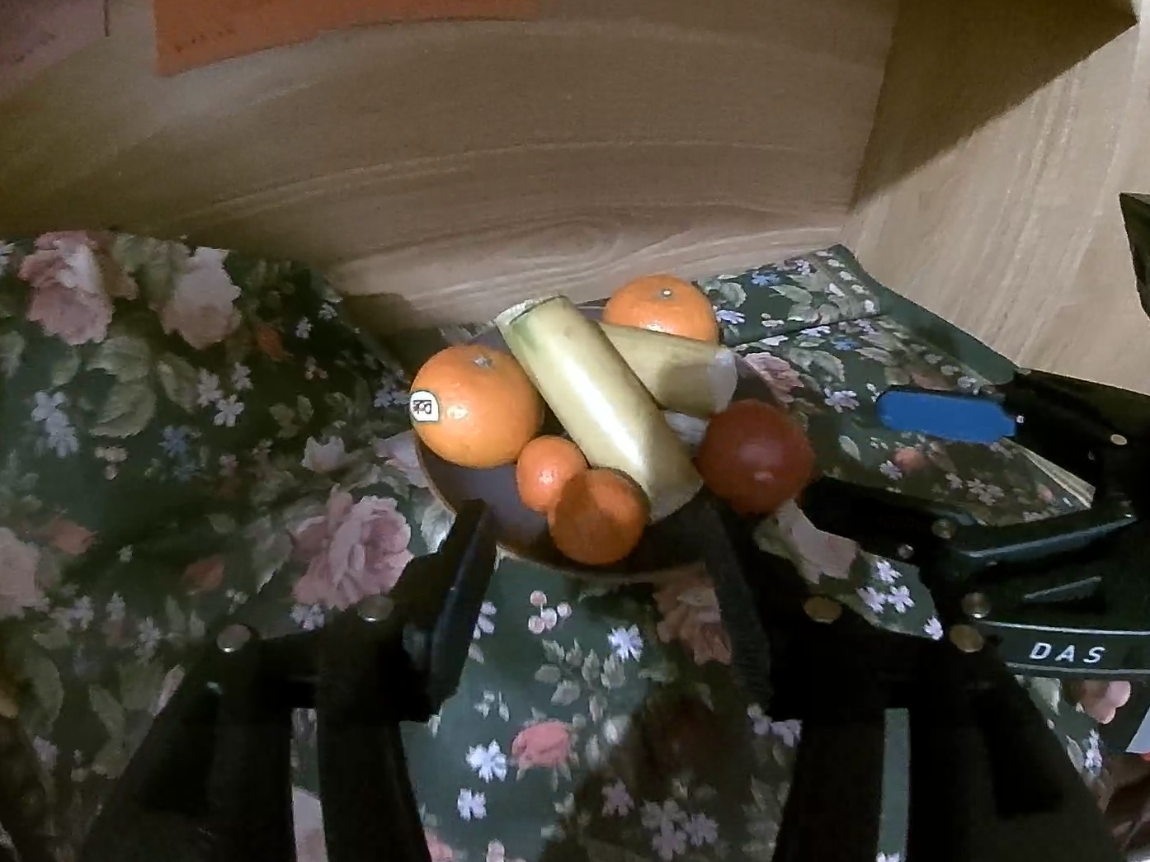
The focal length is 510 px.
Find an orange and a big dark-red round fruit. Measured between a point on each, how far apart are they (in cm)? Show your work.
Orange: pixel (474, 406), depth ≈ 21.0 cm
Big dark-red round fruit: pixel (754, 459), depth ≈ 19.9 cm
Gap in the image plane ≈ 11.8 cm
Depth gap = 21.0 − 19.9 = 1.1 cm
Distance = √(gap in the image plane² + depth gap²) = √(11.8² + 1.1²) = 11.9 cm
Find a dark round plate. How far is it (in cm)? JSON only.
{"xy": [456, 484], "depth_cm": 21.5}
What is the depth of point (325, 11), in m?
0.170
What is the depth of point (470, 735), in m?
0.148
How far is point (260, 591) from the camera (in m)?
0.172
